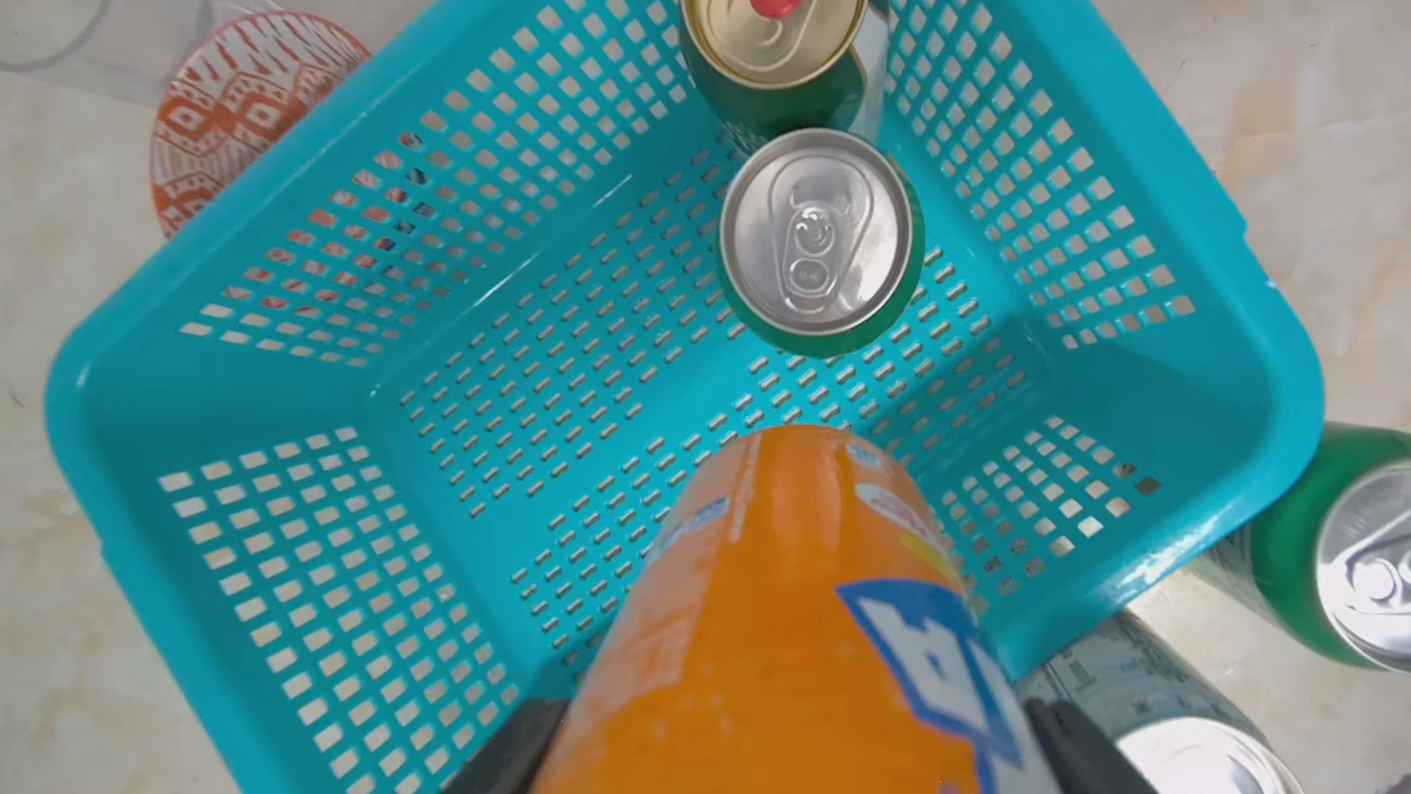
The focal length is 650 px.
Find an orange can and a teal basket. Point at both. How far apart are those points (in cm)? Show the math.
Orange can: at (778, 641), depth ≈ 6.9 cm
Teal basket: at (128, 380), depth ≈ 23.2 cm
Difference in the image plane ≈ 23.2 cm
Depth difference = 23.2 - 6.9 = 16.3 cm
Total distance = sqrt(difference in the image plane^2 + depth difference^2) = sqrt(23.2^2 + 16.3^2) = 28.4 cm
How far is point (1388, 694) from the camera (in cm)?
27.7
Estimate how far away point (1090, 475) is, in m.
0.22
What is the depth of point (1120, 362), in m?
0.23
